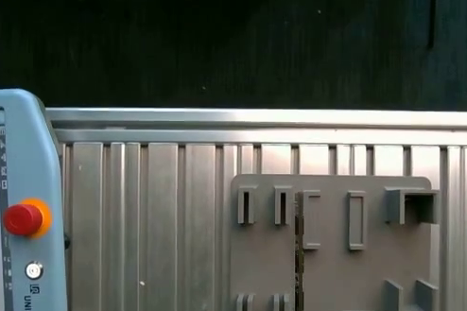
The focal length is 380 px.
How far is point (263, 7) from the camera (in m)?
1.194
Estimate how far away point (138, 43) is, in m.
1.178
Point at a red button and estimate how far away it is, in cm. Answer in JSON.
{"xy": [24, 219], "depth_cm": 32.8}
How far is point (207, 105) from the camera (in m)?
1.187
